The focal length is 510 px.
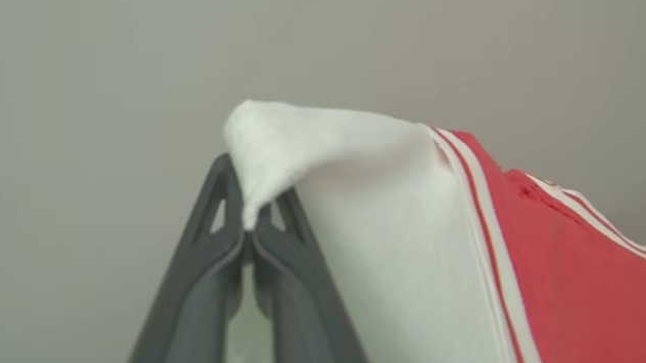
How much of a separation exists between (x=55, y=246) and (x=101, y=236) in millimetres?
25

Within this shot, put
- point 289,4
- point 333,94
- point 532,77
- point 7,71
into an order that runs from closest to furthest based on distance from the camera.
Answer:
1. point 7,71
2. point 289,4
3. point 333,94
4. point 532,77

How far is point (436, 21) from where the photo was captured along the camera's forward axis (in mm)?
283

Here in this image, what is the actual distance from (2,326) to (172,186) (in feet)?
0.42

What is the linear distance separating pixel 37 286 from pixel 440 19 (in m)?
0.27

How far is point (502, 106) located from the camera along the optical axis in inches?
12.99

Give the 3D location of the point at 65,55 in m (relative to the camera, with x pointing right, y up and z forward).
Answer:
(-0.120, 0.059, 0.215)

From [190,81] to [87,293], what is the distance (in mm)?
137

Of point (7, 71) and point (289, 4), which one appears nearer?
point (7, 71)

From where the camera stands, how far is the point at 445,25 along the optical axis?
28.7cm

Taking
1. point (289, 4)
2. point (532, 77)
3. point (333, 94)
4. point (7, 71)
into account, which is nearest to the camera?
point (7, 71)

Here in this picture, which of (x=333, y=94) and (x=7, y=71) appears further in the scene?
(x=333, y=94)

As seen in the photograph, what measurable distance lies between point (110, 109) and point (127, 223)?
0.218 feet

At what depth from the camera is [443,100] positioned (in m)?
0.31

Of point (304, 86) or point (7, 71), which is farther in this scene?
point (304, 86)

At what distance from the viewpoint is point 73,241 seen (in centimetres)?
25.7

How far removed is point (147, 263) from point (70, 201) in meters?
0.06

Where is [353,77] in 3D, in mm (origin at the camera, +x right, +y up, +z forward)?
(16, 57, 278)

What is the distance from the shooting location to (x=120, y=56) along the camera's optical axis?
0.23 m

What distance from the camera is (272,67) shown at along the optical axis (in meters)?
0.26

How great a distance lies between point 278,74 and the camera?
0.26 m

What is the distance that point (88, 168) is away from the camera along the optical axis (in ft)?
0.80

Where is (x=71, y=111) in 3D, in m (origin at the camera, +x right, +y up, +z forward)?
(-0.122, 0.034, 0.227)
